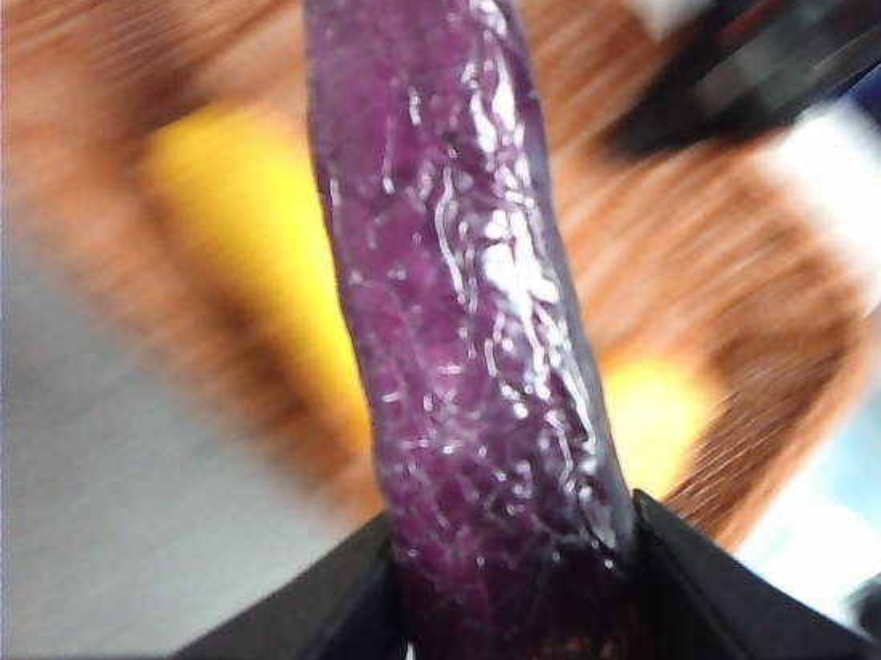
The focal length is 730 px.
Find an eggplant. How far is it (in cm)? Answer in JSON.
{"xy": [467, 350], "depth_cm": 9.8}
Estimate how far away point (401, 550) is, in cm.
10.4
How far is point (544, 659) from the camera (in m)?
0.102
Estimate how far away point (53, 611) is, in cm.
31.2
